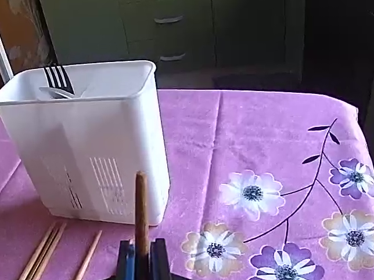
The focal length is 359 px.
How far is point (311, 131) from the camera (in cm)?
43.4
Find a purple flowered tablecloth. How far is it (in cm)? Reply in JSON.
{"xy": [255, 144], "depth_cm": 43.7}
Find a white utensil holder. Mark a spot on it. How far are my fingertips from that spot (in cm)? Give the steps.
Where the fingertips would meet: at (138, 266), depth ~ 12.9 cm
White utensil holder: at (93, 144), depth ~ 30.2 cm
Forward = object depth - fingertip depth = 30.2 - 12.9 = 17.3 cm
Right of the fingertips ~ -3.7 cm
Down from the fingertips ~ -5.6 cm
Total distance = sqrt(forward**2 + right**2 + down**2) = sqrt(17.3**2 + (-3.7)**2 + (-5.6)**2) = 18.6 cm
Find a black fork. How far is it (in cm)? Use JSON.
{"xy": [58, 77], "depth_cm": 33.5}
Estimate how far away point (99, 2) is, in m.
1.687
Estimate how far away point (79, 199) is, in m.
0.363
